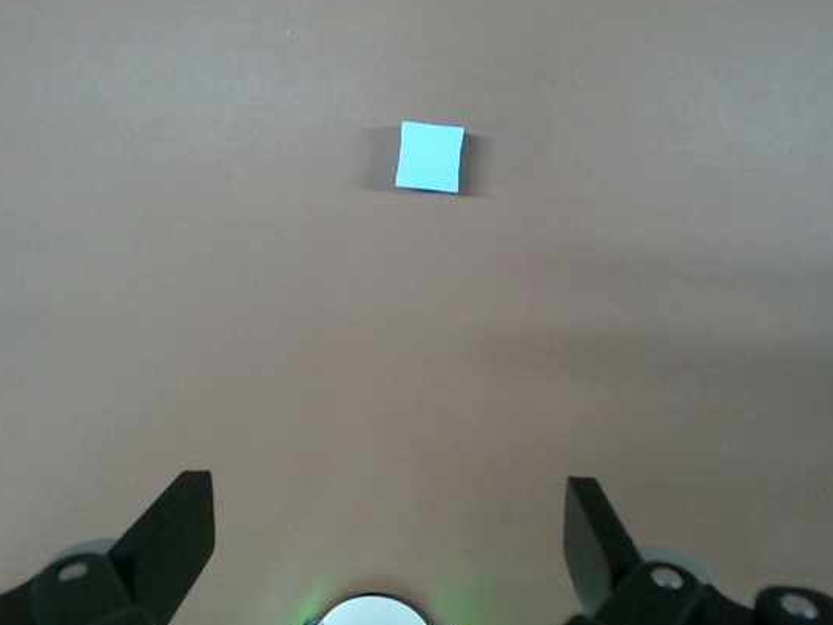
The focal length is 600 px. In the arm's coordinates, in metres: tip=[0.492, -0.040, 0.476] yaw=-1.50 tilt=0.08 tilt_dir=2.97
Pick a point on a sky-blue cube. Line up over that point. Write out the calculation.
Sky-blue cube: pixel (431, 147)
Spot straight below the gripper: (426, 270)
Error right in the image ≈ 0.009 m
Error up in the image ≈ 0.124 m
Image right, in the arm's axes = (cos(yaw), sin(yaw)) = (cos(-1.50), sin(-1.50)) = (0.071, -0.997)
Image up, in the arm's axes = (-sin(yaw), cos(yaw)) = (0.997, 0.071)
Move = error right × image right + error up × image up = 0.009 × (0.071, -0.997) + 0.124 × (0.997, 0.071) = (0.124, 0.000) m
Target = tip + move = (0.492, -0.040) + (0.124, 0.000) = (0.616, -0.040) m
Length of the move = √(0.124² + 0.000²) = 0.124 m
Lined up before the move (within 0.02 m)? 0.124 ≥ 0.02, so no
